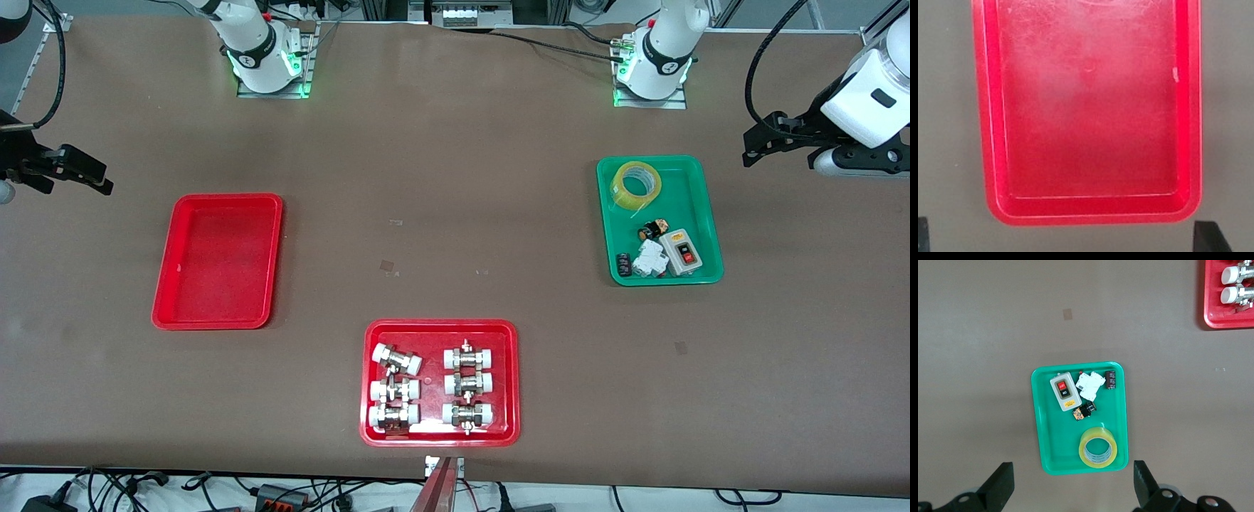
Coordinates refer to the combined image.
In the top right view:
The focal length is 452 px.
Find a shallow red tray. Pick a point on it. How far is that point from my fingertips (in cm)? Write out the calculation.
Where the fingertips would meet: pixel (1065, 230), depth ≈ 16.4 cm
Shallow red tray: pixel (985, 135), depth ≈ 55.2 cm
Forward = object depth - fingertip depth = 55.2 - 16.4 = 38.8 cm
Right of the fingertips ≈ -12.3 cm
Down from the fingertips ≈ 2.4 cm
Distance = sqrt(forward^2 + right^2 + down^2) = sqrt(38.8^2 + (-12.3)^2 + 2.4^2) = 40.8 cm
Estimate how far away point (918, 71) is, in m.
0.572
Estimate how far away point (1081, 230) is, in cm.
59.2
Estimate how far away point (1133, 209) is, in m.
0.564
